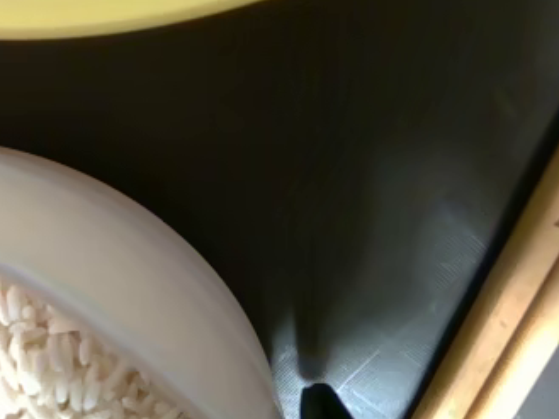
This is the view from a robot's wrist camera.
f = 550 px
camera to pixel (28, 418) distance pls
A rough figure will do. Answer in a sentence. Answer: The distance between the lens and pixel (28, 418) is 9 cm.
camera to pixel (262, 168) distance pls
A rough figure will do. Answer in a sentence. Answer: The distance between the lens and pixel (262, 168) is 9 cm.
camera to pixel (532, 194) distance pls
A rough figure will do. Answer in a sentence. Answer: The distance between the lens and pixel (532, 194) is 9 cm.
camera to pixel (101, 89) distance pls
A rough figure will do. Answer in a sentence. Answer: The distance between the lens and pixel (101, 89) is 8 cm.
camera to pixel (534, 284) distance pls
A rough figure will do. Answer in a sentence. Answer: The distance between the lens and pixel (534, 284) is 9 cm.
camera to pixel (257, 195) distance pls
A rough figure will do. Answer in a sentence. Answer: The distance between the lens and pixel (257, 195) is 9 cm.
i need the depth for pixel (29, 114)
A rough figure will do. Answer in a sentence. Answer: From the lens, pixel (29, 114) is about 9 cm away.
